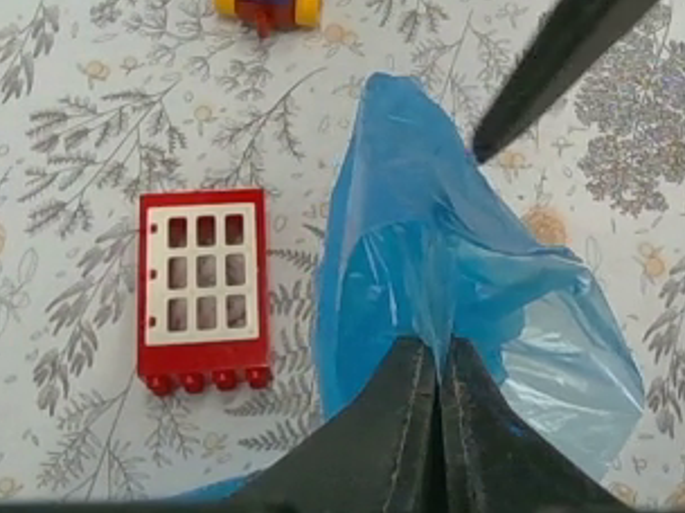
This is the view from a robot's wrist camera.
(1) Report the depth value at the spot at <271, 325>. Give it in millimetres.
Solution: 481
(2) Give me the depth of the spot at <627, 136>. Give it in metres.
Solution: 0.522
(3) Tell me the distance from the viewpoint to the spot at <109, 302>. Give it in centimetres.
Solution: 48.5
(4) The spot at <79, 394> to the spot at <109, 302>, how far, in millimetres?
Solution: 50
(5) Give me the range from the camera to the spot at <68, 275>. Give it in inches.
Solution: 19.3
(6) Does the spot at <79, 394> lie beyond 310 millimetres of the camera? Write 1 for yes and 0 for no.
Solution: 1
